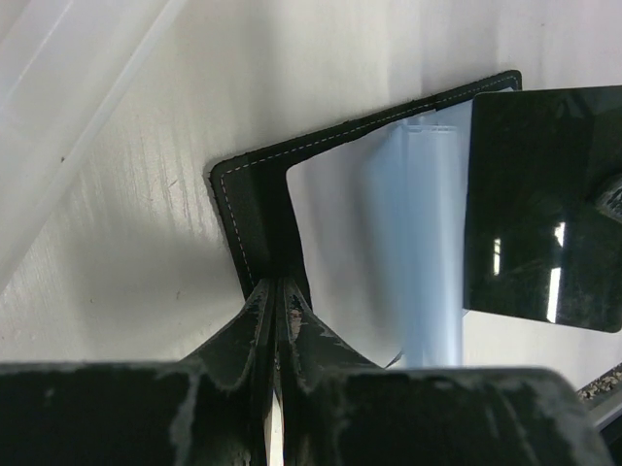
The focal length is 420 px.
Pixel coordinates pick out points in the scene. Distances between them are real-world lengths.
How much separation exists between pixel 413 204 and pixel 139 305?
10.2cm

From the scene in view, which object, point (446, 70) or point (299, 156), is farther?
point (446, 70)

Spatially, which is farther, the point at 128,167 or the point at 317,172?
the point at 317,172

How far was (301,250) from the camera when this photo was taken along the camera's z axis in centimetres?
15.7

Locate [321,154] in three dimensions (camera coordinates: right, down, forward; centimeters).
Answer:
(0.3, -2.8, 15.4)

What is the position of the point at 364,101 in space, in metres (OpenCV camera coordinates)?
(0.020, -0.050, 0.161)

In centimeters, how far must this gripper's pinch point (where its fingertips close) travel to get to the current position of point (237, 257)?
1.7

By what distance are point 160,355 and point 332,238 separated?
0.07 meters

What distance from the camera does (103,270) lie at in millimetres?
122

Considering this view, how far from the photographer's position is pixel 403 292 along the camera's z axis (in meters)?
0.17

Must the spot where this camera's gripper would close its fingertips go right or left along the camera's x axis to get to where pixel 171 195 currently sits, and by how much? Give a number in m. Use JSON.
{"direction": "left", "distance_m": 0.031}

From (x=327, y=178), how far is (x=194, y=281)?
0.06m

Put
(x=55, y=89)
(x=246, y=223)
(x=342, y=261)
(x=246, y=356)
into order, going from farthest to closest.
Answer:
(x=342, y=261), (x=246, y=223), (x=55, y=89), (x=246, y=356)

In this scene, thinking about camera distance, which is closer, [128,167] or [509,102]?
[128,167]

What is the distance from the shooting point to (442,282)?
160 mm

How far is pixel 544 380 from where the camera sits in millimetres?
34

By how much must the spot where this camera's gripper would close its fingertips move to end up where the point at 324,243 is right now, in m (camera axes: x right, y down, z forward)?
(0.017, -0.015, 0.013)

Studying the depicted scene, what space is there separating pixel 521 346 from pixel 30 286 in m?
0.25

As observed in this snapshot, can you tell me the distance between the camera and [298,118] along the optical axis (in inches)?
5.81

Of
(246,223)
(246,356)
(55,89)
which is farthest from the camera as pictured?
(246,223)

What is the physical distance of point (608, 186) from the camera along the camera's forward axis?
135 mm

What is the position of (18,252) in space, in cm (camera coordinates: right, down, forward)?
(-8.0, 0.5, 10.9)

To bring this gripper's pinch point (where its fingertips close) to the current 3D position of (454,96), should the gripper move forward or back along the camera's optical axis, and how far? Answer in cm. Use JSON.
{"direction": "forward", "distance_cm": 3.3}

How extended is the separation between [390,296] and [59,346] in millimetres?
129

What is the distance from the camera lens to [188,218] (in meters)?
0.13

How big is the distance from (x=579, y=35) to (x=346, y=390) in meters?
0.26

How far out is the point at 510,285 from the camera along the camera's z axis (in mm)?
163
